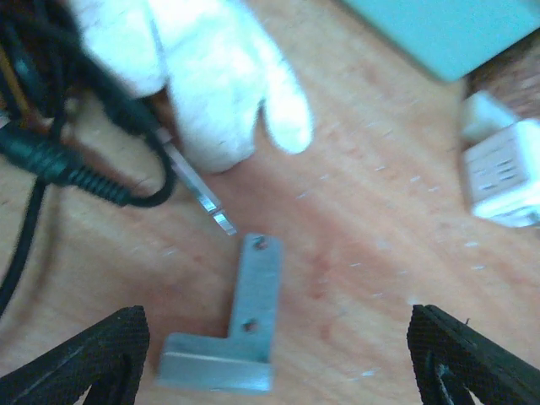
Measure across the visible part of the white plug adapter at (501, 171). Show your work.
Real size ≈ 7.3 cm
Edges: (501, 130), (501, 224)
Size in pixels = 224 - 130 = 94 px
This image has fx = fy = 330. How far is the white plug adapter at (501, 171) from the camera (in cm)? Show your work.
Depth = focal length × real size / size in pixels = 330 × 7.3 / 94 = 25.6 cm
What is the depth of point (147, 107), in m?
0.161
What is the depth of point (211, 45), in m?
0.160
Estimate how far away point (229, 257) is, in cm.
16.7
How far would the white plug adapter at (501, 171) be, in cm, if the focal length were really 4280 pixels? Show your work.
Depth = focal length × real size / size in pixels = 4280 × 7.3 / 94 = 332.4 cm
